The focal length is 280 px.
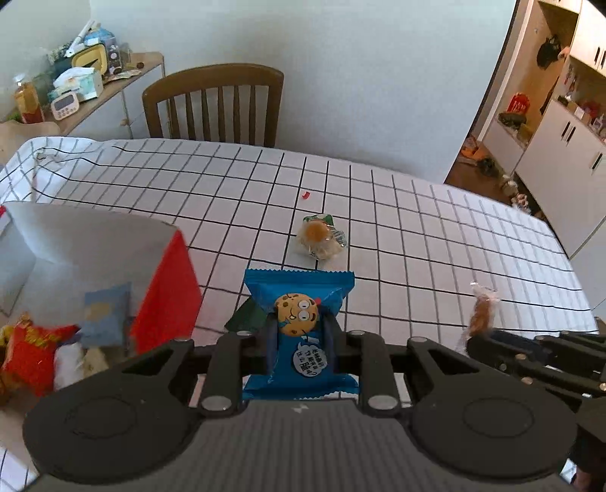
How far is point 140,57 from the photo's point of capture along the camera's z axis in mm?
757

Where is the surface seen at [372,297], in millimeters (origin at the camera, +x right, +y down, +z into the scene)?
(82, 51, 312)

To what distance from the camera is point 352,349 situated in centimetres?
9.8

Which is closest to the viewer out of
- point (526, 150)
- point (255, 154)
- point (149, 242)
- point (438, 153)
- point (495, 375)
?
point (495, 375)

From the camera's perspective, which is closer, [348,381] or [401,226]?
[348,381]

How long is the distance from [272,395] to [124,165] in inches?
18.10

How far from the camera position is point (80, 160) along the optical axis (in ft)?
1.286

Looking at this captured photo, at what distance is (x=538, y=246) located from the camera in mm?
420

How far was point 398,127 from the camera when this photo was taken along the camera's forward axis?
1.032m

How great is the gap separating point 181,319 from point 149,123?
0.735m

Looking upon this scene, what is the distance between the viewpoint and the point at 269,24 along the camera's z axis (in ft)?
2.415

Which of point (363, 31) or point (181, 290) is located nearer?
point (181, 290)

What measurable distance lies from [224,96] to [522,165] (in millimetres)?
2383

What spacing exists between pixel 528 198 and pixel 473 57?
66.94 inches

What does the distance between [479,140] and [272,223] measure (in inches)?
117.95

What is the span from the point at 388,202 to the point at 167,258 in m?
0.338

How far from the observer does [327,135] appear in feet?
3.582

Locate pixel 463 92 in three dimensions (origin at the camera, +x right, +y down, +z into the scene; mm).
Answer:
(649, -638, 857)

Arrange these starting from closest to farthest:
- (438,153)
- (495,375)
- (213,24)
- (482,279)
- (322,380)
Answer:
(495,375) < (322,380) < (482,279) < (213,24) < (438,153)

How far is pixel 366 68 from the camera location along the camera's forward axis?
850 millimetres

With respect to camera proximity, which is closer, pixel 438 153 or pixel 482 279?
pixel 482 279

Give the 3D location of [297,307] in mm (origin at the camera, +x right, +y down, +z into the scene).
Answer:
(-1, 29, 148)

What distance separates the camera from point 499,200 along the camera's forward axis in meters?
1.871
